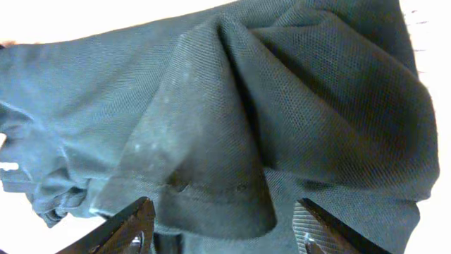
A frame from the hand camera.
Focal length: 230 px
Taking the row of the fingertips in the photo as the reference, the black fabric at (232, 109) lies above it.
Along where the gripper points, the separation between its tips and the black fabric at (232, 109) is 2.5 cm.
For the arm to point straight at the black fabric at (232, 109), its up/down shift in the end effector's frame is 3.5 cm up.
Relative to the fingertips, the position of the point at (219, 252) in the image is lower.
